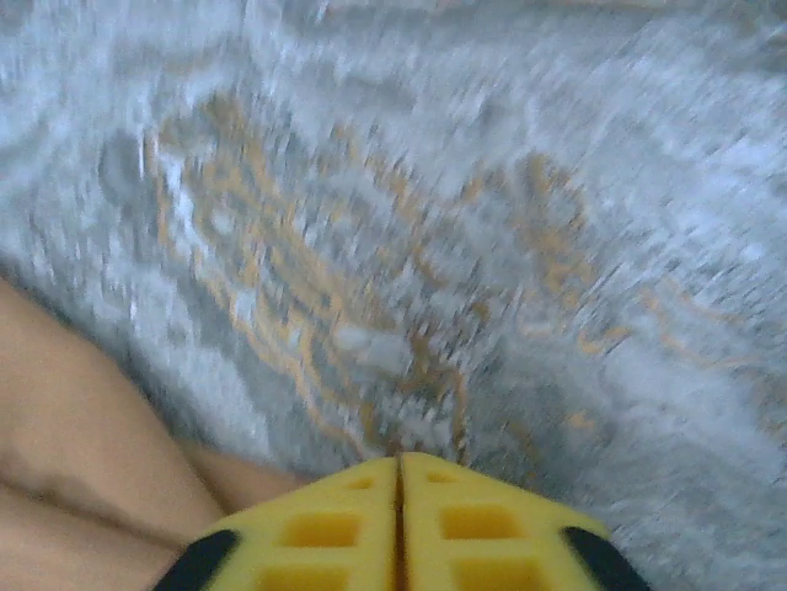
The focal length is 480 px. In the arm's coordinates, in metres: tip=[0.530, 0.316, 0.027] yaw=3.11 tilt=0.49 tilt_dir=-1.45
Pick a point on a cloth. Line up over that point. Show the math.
Cloth: at (105, 498)
Where the gripper would land: (402, 471)
Gap right in the image ≈ -0.057 m
Gap up in the image ≈ -0.002 m
Image right, in the arm's axes = (cos(yaw), sin(yaw)) = (cos(3.11), sin(3.11)) = (-1.000, 0.032)
Image up, in the arm's axes = (-sin(yaw), cos(yaw)) = (-0.032, -1.000)
Move = gap right × image right + gap up × image up = -0.057 × (-1.000, 0.032) + (-0.002) × (-0.032, -1.000) = (0.057, 0.000) m
Goal = tip + move = (0.530, 0.316) + (0.057, 0.000) = (0.587, 0.316) m
Distance to move = √(0.057² + 0.000²) = 0.057 m
Lined up to begin with (within 0.02 m)? 0.057 ≥ 0.02, so no
